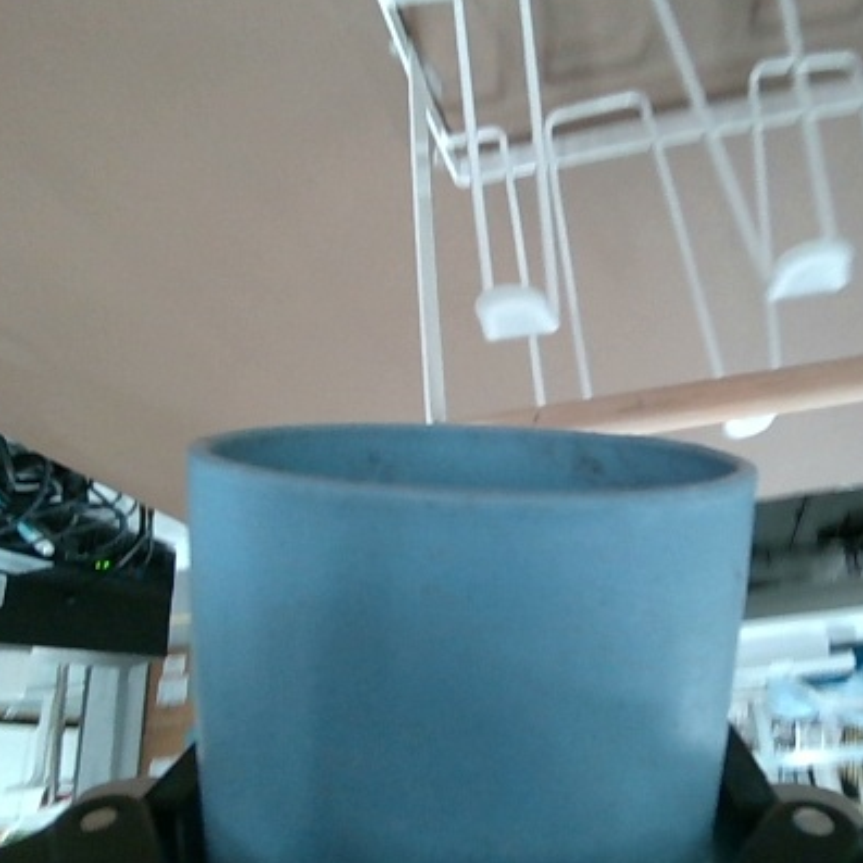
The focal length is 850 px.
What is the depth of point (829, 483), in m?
0.884
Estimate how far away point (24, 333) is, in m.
0.497
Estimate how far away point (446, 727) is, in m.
0.088
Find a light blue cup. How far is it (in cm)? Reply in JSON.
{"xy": [468, 629], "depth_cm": 8.6}
